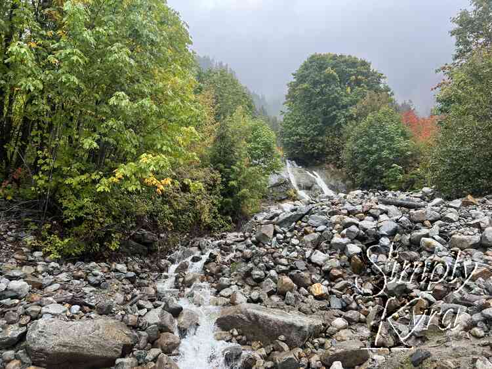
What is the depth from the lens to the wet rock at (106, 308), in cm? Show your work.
Edge pixels: (96, 307), (113, 307)
Physical size across the line of sight ≈ 33.4 cm
Apparent size = 113 - 96 = 17 px
Focal length ≈ 270 px
Distance = focal length × physical size / apparent size = 270 × 33.4 / 17 = 530.5 cm
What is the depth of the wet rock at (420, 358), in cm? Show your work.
Edge pixels: (411, 364), (427, 350)
Physical size across the line of sight ≈ 30.2 cm
Apparent size = √((427 - 411)² + (364 - 350)²) = 21 px
Distance = focal length × physical size / apparent size = 270 × 30.2 / 21 = 388.3 cm
